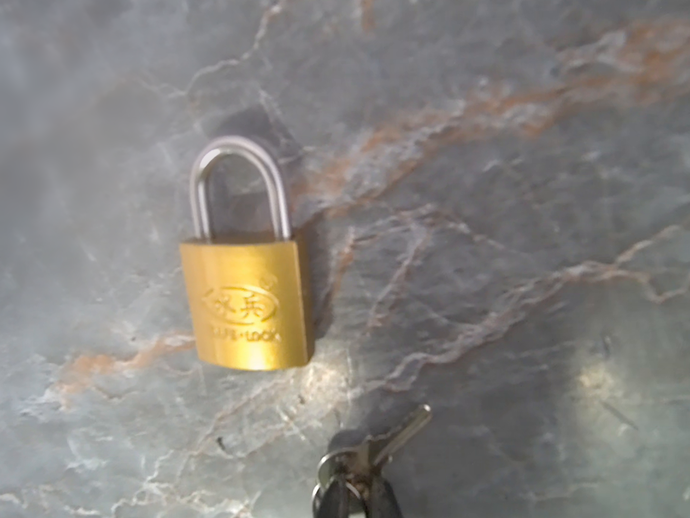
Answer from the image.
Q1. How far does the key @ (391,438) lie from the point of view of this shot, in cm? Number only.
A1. 9.2

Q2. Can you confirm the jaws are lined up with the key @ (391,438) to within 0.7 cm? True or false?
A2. False.

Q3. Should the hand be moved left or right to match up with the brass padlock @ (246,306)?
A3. left

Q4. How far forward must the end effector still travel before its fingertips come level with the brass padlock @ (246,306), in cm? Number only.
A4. 0.6

